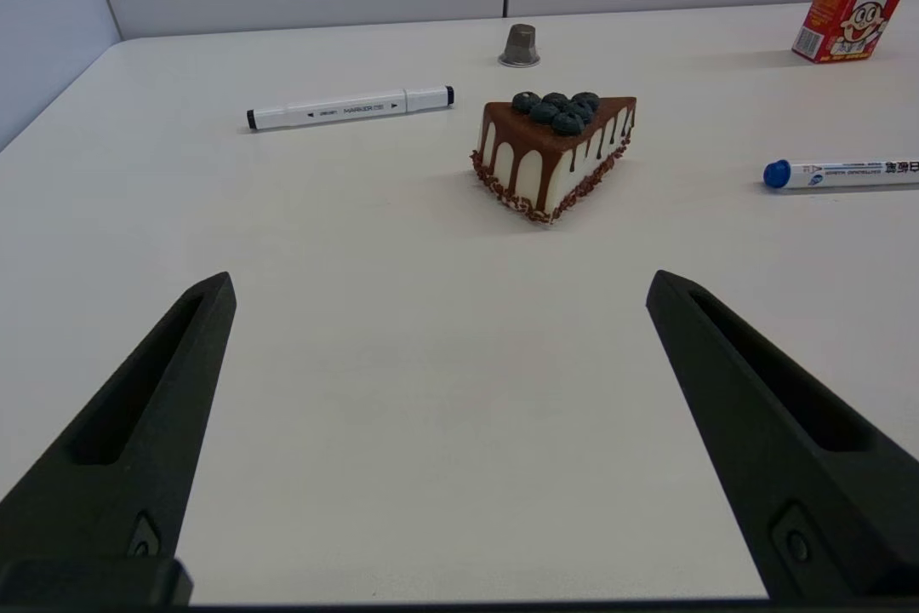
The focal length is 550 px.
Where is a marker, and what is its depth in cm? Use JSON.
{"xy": [401, 100], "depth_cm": 40.3}
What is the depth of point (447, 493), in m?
0.186
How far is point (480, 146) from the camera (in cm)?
32.1
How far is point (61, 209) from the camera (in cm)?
33.5
